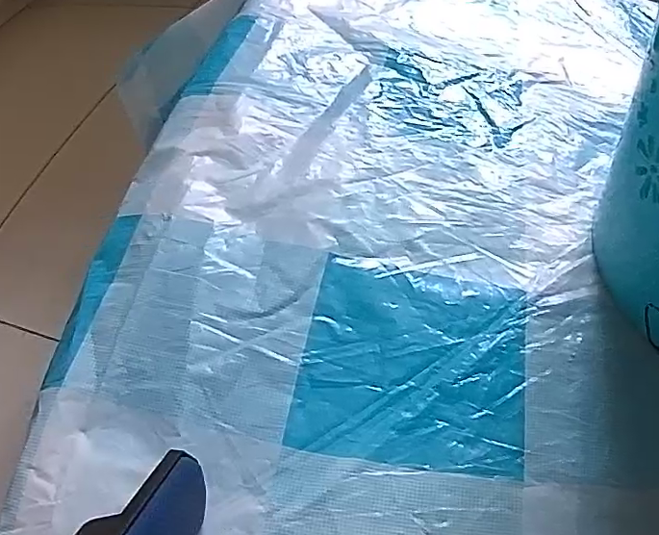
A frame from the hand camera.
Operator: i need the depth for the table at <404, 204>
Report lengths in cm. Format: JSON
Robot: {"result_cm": 17.0}
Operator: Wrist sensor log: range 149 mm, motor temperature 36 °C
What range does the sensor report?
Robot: The sensor reports a range of 149 mm.
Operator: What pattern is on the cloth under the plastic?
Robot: blue and white checks
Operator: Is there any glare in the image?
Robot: Yes, bright glare reflects off the shiny plastic, mostly near the top.
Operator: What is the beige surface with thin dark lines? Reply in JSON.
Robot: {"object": "tiled floor"}
